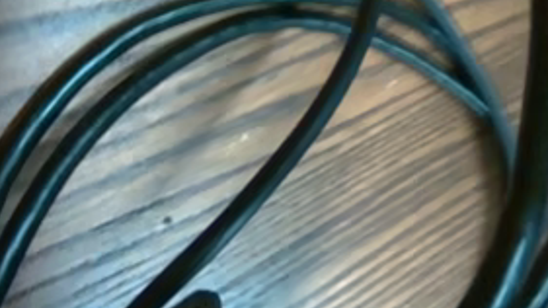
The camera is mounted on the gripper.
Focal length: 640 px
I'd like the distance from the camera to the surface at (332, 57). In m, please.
0.149 m
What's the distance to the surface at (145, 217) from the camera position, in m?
0.139 m
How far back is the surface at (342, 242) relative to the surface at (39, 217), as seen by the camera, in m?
0.035 m
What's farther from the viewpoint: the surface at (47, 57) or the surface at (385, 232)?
the surface at (385, 232)
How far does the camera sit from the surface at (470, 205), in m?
0.182 m
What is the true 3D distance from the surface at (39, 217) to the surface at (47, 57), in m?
0.029 m
